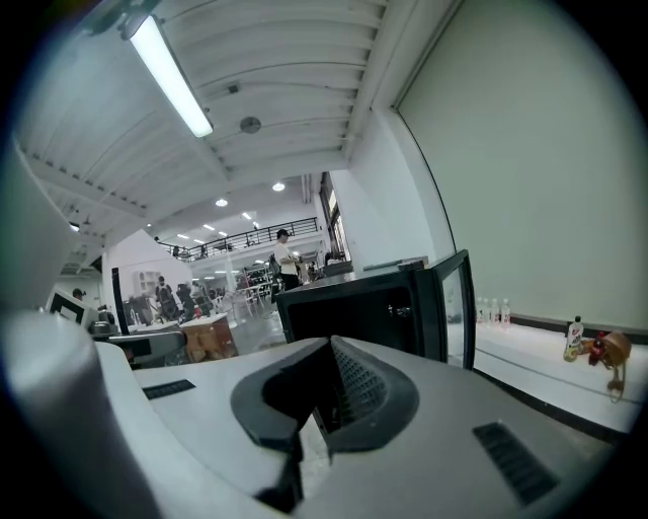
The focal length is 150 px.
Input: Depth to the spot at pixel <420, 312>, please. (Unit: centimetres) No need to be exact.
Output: 29 centimetres.
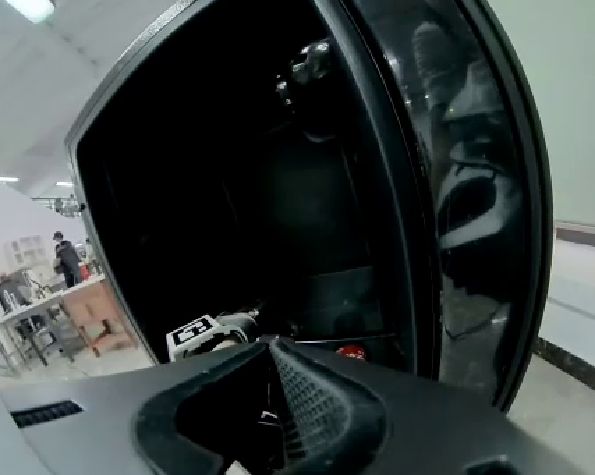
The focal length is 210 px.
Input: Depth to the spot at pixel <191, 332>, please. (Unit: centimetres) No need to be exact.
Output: 22 centimetres.
